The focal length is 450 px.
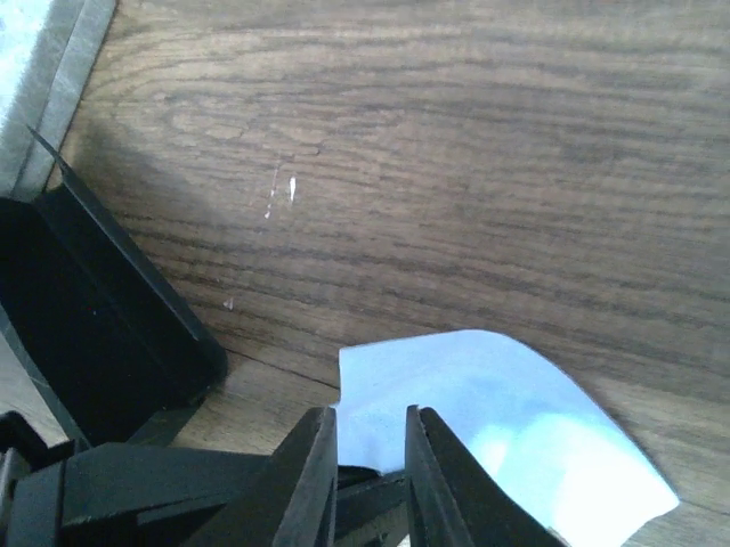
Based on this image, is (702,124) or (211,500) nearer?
(211,500)

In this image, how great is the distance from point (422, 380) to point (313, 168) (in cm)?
10.9

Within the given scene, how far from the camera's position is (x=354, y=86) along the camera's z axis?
20.3 centimetres

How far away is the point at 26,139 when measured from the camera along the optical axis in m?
0.243

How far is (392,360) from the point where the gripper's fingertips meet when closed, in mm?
87

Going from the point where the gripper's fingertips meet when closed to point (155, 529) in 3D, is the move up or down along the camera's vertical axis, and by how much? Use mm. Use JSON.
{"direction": "down", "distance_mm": 18}

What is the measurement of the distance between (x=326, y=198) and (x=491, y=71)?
0.288ft

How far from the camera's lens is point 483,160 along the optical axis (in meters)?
0.181

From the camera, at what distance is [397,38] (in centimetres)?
19.7

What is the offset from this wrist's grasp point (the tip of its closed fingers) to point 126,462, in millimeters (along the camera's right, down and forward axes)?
(-53, 6, 0)

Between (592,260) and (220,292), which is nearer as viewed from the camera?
(592,260)

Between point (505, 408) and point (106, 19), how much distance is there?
11.74 inches

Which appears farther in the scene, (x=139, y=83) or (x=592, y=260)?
(x=139, y=83)

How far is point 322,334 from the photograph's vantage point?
7.86 inches

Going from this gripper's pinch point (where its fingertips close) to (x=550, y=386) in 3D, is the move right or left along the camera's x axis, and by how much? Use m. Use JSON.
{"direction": "right", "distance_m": 0.066}

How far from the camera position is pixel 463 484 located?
2.45 inches

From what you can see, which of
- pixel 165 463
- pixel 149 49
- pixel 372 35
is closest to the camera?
pixel 165 463

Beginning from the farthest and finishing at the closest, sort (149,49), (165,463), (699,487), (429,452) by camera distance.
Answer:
1. (149,49)
2. (699,487)
3. (165,463)
4. (429,452)

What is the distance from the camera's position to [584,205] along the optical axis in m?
0.167

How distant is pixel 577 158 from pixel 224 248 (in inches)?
6.40

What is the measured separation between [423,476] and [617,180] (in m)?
0.141

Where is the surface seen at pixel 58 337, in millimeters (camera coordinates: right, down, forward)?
(-157, 33, 227)

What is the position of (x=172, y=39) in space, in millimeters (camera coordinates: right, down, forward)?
(-104, -129, 242)

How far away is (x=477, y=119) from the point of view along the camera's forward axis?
18.3 cm

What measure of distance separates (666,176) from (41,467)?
21.6 cm

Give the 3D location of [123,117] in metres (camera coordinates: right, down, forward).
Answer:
(-0.136, -0.088, 0.251)

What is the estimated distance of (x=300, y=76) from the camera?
21.3 centimetres
